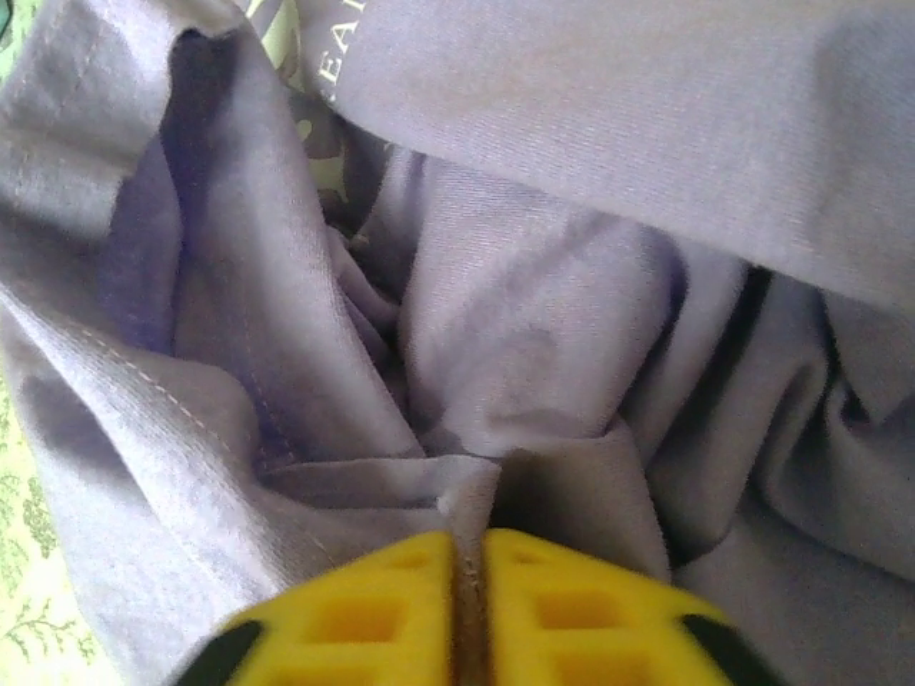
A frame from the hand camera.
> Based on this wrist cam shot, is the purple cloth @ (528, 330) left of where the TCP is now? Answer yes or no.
No.
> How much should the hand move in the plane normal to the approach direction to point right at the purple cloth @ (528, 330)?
Right 1.1 centimeters, up 3.0 centimeters.
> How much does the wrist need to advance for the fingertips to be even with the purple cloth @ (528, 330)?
2.4 centimeters.
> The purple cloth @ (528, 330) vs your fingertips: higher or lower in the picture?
Higher.
